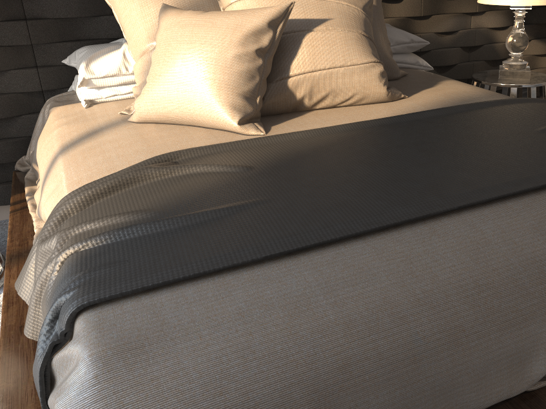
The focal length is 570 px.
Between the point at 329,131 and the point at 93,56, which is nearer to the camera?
the point at 329,131

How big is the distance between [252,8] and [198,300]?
132 centimetres

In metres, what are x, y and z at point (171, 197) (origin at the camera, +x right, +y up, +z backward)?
(-0.23, 0.02, -1.35)

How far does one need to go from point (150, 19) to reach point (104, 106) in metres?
0.39

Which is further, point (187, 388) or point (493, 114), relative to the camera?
point (493, 114)

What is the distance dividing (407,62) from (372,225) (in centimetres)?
178

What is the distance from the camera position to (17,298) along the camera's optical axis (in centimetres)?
169

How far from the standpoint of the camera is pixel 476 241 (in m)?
1.13

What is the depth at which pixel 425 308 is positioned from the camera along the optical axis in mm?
1017

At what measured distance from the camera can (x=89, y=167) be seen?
171 cm

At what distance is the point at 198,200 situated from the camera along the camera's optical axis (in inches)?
51.7

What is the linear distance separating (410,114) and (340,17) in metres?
0.48

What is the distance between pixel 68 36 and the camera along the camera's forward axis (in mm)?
2634

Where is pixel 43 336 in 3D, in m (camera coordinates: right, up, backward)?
(-0.41, -0.24, -1.09)

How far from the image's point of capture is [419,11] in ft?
10.3

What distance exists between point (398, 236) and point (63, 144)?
129 cm

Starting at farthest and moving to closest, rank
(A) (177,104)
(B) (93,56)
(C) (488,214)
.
(B) (93,56), (A) (177,104), (C) (488,214)

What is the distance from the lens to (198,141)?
176 cm

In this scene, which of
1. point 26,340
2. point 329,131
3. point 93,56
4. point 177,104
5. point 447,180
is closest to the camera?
point 447,180

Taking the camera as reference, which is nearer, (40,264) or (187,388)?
(187,388)

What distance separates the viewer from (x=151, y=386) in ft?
2.98

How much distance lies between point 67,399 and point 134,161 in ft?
2.80

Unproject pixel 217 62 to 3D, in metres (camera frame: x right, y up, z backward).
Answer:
(-0.17, 0.44, -1.78)
